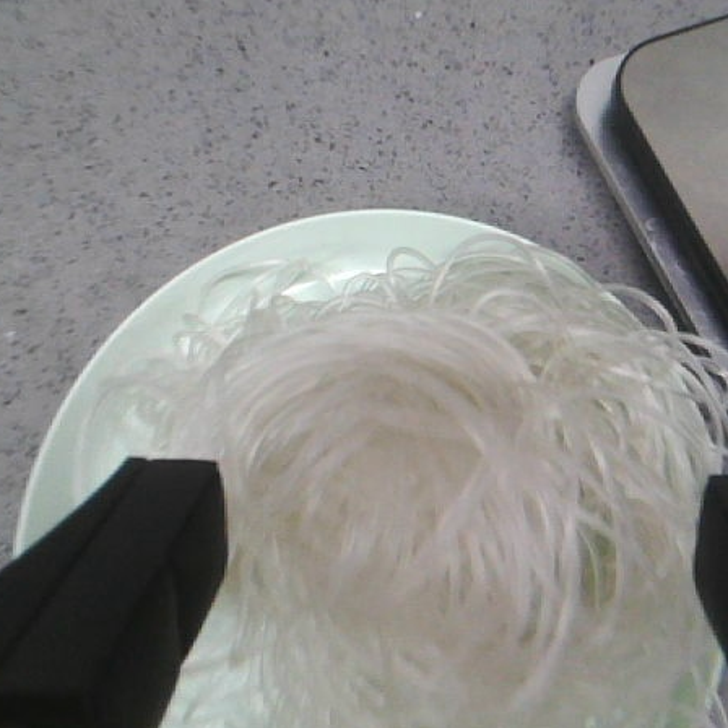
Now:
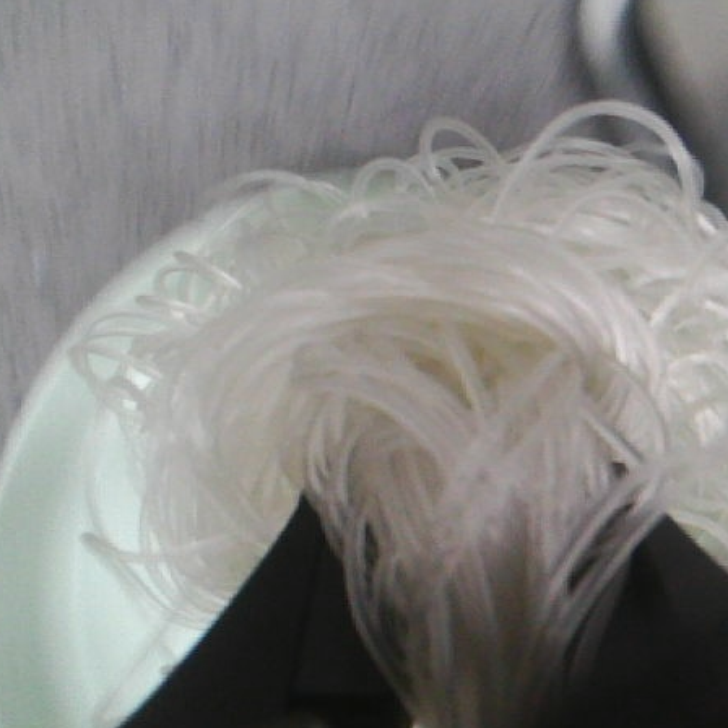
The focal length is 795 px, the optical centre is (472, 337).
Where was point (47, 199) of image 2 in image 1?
[153, 196]
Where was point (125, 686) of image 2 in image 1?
hidden
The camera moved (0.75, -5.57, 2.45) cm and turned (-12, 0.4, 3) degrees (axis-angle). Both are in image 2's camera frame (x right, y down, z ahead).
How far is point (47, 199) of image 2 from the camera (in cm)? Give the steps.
Same point in image 1: (153, 196)
Lens distortion: small
With the camera's turn undone = (153, 196) rotated by (12, -0.4, -3) degrees = (115, 33)
Disparity in y = 33 - 199 = -166 px
Pixels from centre = 33 - 337 = -304 px
Depth = (focal length * move down - pixels from centre * move ahead) / disparity = (795 * (-5.57) - (-304) * 2.45) / (-166) = (-4428.15 - (-744.8)) / (-166) = -3683.35 / (-166) = 22.2 cm
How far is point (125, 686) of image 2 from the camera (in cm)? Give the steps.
Same point in image 1: hidden, so can't triangulate
Depth by eye ~ 19.9 cm
